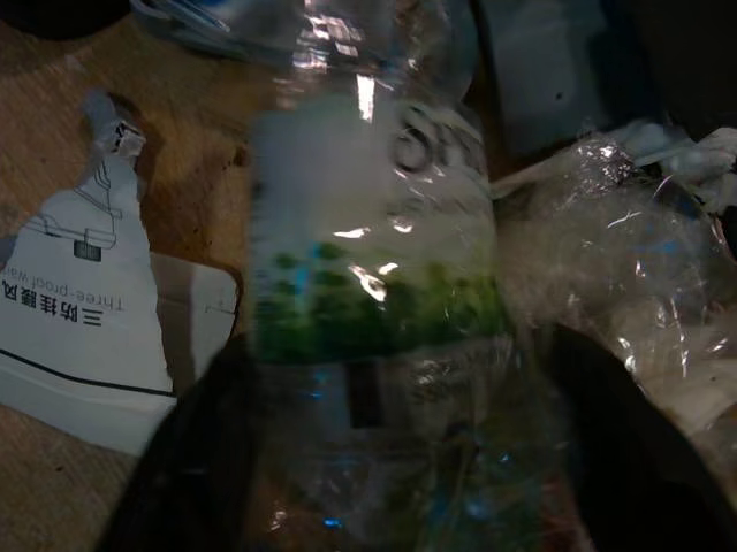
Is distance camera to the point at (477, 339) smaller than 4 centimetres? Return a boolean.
false
